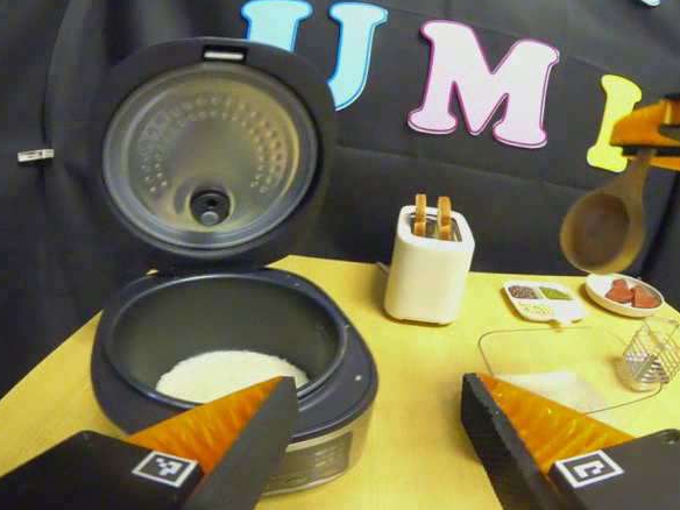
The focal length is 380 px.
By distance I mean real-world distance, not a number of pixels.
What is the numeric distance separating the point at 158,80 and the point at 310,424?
313 mm

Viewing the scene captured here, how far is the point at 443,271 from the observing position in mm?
546

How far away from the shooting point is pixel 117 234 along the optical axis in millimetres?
325

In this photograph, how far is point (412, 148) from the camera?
75.1 centimetres

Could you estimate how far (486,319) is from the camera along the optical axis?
611mm

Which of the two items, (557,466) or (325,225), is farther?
(325,225)

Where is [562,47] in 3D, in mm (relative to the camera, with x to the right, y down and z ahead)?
(529, -557, 640)

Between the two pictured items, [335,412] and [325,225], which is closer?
[335,412]

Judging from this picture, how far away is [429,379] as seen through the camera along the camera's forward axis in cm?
46.9

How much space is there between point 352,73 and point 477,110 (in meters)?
0.291

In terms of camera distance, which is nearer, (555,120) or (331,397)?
(331,397)

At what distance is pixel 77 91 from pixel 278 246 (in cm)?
77.0

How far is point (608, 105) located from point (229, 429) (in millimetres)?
1038

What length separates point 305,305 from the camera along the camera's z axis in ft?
1.219

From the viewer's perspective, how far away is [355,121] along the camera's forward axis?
28.77 inches

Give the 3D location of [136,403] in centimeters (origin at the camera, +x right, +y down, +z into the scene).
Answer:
(-14.3, 12.0, 21.2)

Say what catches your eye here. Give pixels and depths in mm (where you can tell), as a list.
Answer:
- wooden spoon (607, 222)
- white toaster (429, 263): 543 mm
- rice cooker (232, 338): 410 mm

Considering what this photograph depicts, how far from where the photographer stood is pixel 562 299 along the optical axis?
65.5cm
